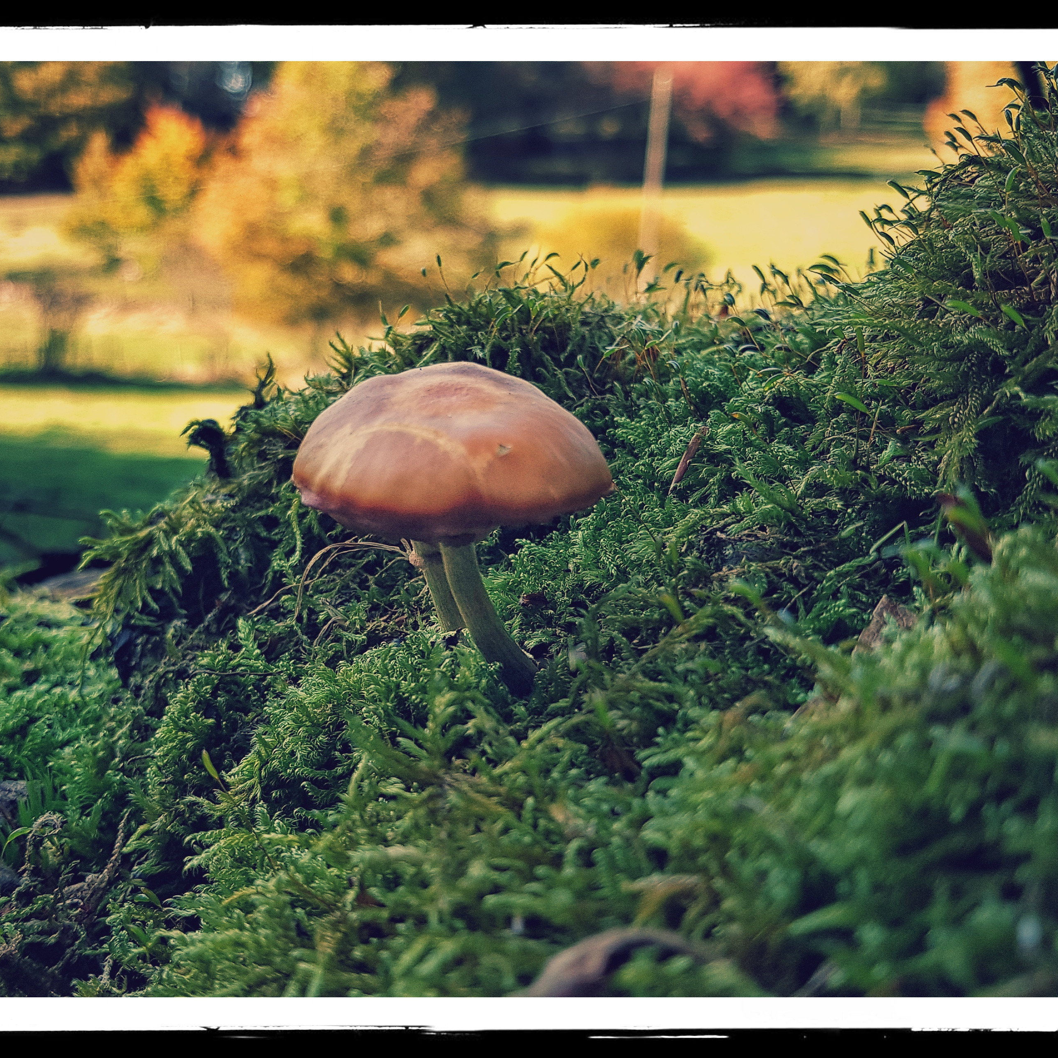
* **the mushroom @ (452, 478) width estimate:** 3.6 centimetres
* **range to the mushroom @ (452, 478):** 16.2 centimetres
